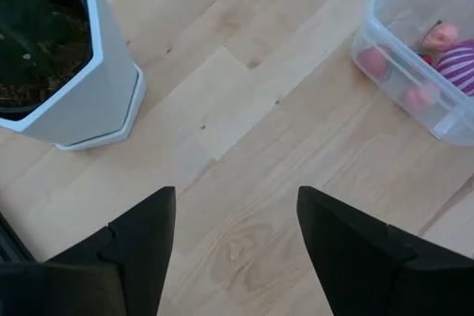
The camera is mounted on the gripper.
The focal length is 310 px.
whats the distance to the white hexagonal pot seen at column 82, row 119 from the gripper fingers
approx. 19.1 cm

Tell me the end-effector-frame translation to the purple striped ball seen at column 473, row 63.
right by 23.5 cm; up by 3.5 cm; forward by 19.8 cm

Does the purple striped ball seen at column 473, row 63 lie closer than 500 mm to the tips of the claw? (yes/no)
yes

